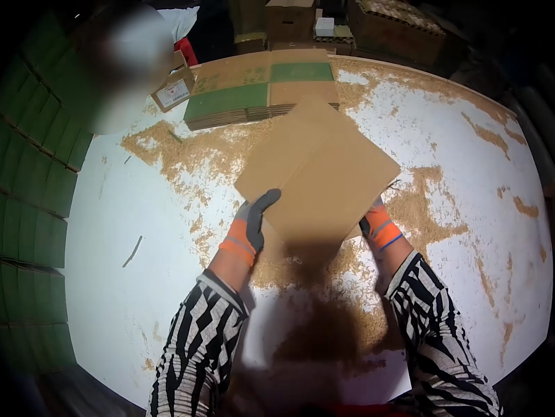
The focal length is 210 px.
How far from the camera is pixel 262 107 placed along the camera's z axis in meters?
0.52

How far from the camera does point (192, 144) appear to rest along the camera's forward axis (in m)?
0.57

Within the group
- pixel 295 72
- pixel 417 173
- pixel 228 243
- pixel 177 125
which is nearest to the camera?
pixel 228 243

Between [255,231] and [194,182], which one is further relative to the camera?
[194,182]

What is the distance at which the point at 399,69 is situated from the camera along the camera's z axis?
0.60m

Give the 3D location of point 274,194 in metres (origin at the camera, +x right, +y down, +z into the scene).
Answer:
(-0.005, -0.026, 0.390)

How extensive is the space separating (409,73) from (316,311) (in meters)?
0.89

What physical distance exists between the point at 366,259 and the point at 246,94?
1.731 ft

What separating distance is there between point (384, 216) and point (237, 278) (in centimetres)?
28.5

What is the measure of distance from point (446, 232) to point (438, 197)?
0.10 m

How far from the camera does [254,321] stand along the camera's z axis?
0.43 meters

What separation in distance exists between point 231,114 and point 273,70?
0.644 feet

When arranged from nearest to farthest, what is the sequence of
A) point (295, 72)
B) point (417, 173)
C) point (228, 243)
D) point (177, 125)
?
point (228, 243)
point (417, 173)
point (295, 72)
point (177, 125)

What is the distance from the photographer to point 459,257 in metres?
0.41

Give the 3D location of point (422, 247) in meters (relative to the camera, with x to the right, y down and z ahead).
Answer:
(0.352, 0.094, 0.428)

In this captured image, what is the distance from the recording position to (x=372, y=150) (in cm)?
33.5

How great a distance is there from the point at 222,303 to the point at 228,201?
0.887 feet

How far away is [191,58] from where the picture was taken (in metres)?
0.80

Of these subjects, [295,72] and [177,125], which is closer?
[295,72]

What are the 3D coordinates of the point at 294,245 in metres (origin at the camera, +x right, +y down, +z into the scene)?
(0.030, 0.064, 0.366)

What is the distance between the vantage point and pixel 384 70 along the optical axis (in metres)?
0.61

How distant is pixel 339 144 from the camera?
35.5 centimetres
